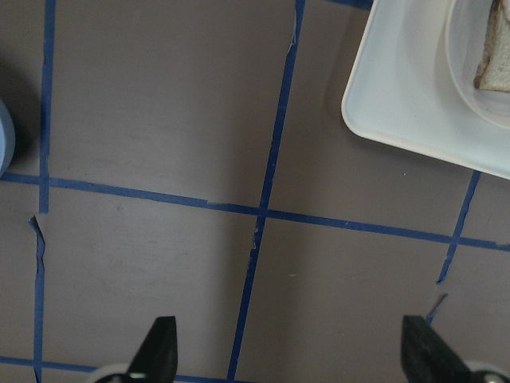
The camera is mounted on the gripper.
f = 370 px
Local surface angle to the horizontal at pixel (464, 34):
3°
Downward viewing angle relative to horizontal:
75°
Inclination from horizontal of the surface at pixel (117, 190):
0°
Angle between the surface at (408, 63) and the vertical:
89°
